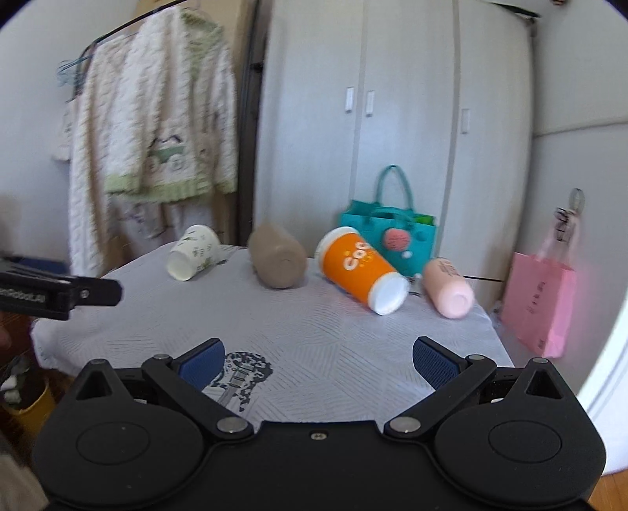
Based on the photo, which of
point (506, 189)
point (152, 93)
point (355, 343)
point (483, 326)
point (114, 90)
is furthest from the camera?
point (506, 189)

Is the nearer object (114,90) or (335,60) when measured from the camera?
(114,90)

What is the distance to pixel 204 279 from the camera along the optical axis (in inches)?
16.86

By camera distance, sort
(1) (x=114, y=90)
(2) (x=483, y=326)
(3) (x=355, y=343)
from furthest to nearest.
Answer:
1. (1) (x=114, y=90)
2. (2) (x=483, y=326)
3. (3) (x=355, y=343)

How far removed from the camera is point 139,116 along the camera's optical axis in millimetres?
572

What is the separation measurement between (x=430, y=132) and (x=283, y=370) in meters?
0.971

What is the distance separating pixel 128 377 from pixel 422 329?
34.8 centimetres

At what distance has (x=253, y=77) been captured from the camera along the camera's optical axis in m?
1.126

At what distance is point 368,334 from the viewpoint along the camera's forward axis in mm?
337

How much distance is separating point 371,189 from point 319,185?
186 mm

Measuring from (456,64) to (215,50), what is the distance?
0.863 m

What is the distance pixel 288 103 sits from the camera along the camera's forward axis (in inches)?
35.86

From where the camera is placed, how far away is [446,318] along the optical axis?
1.274 feet

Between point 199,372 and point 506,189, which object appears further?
point 506,189

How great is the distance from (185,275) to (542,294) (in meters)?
0.925

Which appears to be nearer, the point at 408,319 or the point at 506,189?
the point at 408,319

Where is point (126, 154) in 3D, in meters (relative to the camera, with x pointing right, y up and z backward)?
(-0.480, 0.304, -0.582)

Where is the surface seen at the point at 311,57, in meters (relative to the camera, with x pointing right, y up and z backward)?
(-0.015, 0.776, -0.837)

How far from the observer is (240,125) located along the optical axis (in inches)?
43.44

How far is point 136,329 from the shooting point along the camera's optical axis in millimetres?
286

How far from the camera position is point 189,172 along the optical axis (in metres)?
0.755

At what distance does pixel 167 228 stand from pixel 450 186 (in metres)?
1.269

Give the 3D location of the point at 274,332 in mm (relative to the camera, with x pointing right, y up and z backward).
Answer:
(-47, -64, -321)
